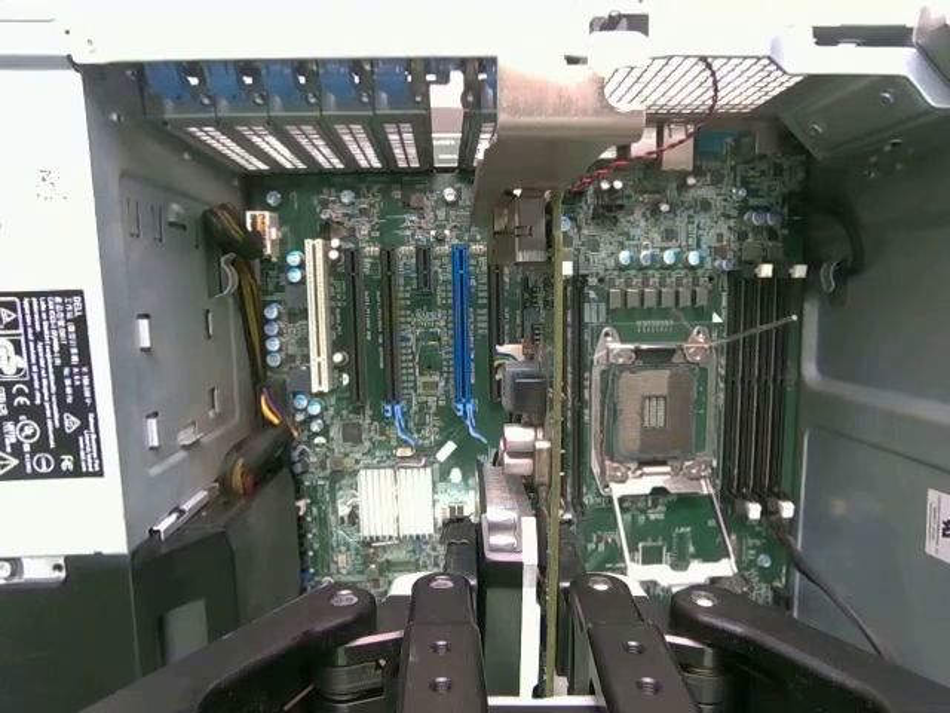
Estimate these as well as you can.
Rotate the picture 90 degrees anticlockwise: which edge, top or bottom, is the CPU socket now closer to? Answer in JSON. -> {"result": "top"}
Does a leftward nudge carry the CPU socket toward the centre or away from the centre of the image? Answer in JSON. -> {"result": "toward the centre"}
